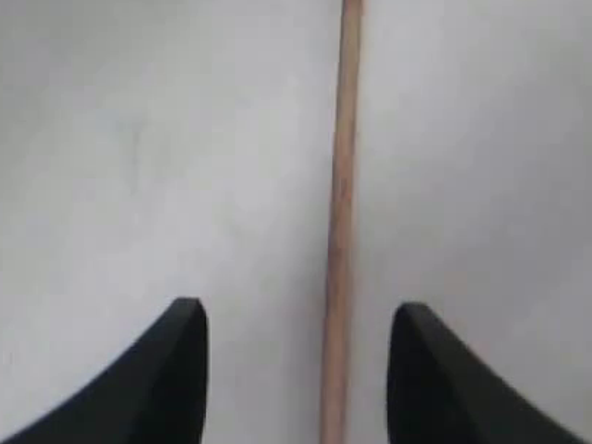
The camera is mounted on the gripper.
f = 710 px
quick q: the surface at x=562, y=31 under 9.1 cm from the cam? (Y/N) N
Depth estimate for the surface at x=21, y=64, please. Use centimeters. Leave out the unit. 22.1
What distance separates the surface at x=536, y=131 from the camera, in centimeters? Leave out the unit. 21.0
Give me the depth of the surface at x=454, y=124. Use centimeters. Leave out the unit. 21.2
How far off is the surface at x=485, y=353 from whoever took this picture, in centimeters? Leave out the unit. 21.5
Work out how far the surface at x=95, y=163 is from the camera's viewpoint. Use centimeters. Leave out the unit. 22.1
